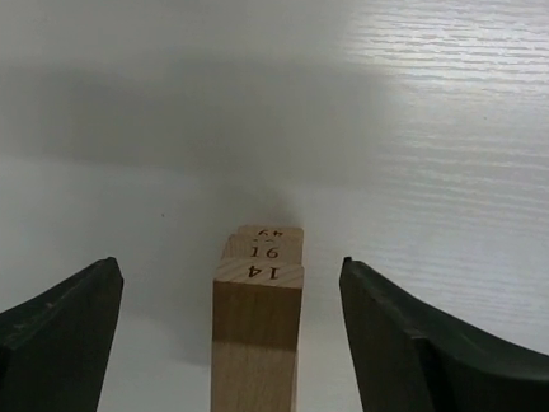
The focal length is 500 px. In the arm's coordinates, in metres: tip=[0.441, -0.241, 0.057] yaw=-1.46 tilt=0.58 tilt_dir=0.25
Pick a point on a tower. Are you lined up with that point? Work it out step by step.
Tower: pixel (256, 373)
Going straight down, the gripper lands at: (227, 269)
Gap right in the image ≈ 0.009 m
Gap up in the image ≈ -0.024 m
Image right, in the arm's axes = (cos(yaw), sin(yaw)) = (cos(-1.46), sin(-1.46)) = (0.111, -0.994)
Image up, in the arm's axes = (-sin(yaw), cos(yaw)) = (0.994, 0.111)
Move = gap right × image right + gap up × image up = 0.009 × (0.111, -0.994) + (-0.024) × (0.994, 0.111) = (-0.023, -0.012) m
New position = tip + move = (0.441, -0.241) + (-0.023, -0.012) = (0.418, -0.253) m
Length of the move = √((-0.023)² + (-0.012)²) = 0.026 m
Lined up (within 0.02 m)? 0.026 ≥ 0.02, so no
